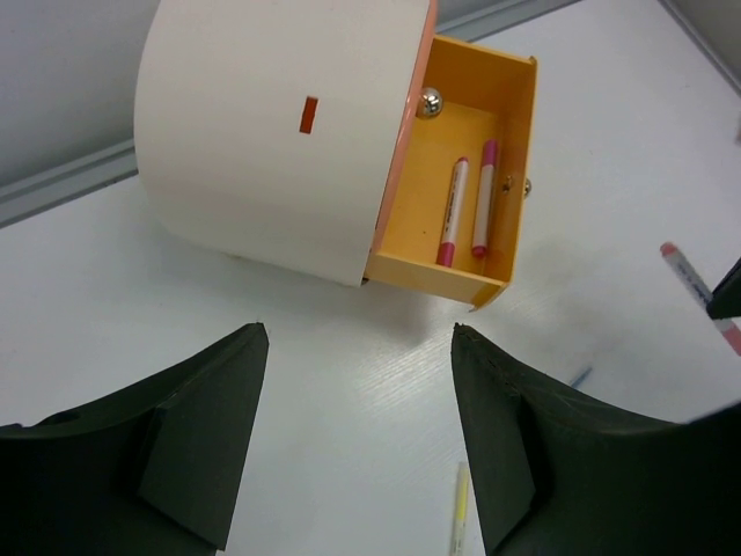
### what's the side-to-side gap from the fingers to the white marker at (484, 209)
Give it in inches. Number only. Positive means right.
4

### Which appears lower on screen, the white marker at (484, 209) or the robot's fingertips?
the robot's fingertips

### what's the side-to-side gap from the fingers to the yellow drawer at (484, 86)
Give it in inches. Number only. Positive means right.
5

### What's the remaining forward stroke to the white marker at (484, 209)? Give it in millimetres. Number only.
236

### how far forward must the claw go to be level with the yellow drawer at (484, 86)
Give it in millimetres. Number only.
339

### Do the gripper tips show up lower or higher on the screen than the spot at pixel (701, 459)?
higher

